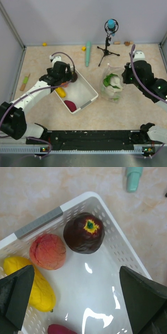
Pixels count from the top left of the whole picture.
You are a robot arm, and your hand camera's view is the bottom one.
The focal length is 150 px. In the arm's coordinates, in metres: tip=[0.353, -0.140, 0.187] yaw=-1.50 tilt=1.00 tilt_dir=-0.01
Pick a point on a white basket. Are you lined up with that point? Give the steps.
White basket: at (79, 200)
Spot straight below the gripper: (64, 269)
Gap right in the picture ≈ 0.015 m
Gap up in the picture ≈ 0.108 m
Picture right, in the arm's axes = (cos(yaw), sin(yaw)) = (cos(-1.50), sin(-1.50)) = (0.071, -0.997)
Picture up, in the arm's axes = (-sin(yaw), cos(yaw)) = (0.997, 0.071)
Move = gap right × picture right + gap up × picture up = 0.015 × (0.071, -0.997) + 0.108 × (0.997, 0.071) = (0.109, -0.007) m
Target = tip + move = (0.353, -0.140) + (0.109, -0.007) = (0.462, -0.147) m
Length of the move = √(0.109² + (-0.007)²) = 0.109 m
Lined up (within 0.02 m)? 0.109 ≥ 0.02, so no
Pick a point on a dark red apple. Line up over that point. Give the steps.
Dark red apple: at (83, 233)
Spot straight below the gripper: (64, 269)
Gap right in the picture ≈ 0.023 m
Gap up in the picture ≈ 0.056 m
Picture right, in the arm's axes = (cos(yaw), sin(yaw)) = (cos(-1.50), sin(-1.50)) = (0.071, -0.997)
Picture up, in the arm's axes = (-sin(yaw), cos(yaw)) = (0.997, 0.071)
Move = gap right × picture right + gap up × picture up = 0.023 × (0.071, -0.997) + 0.056 × (0.997, 0.071) = (0.057, -0.019) m
Target = tip + move = (0.353, -0.140) + (0.057, -0.019) = (0.410, -0.159) m
Length of the move = √(0.057² + (-0.019)²) = 0.060 m
Lined up already (within 0.02 m)? 0.060 ≥ 0.02, so no
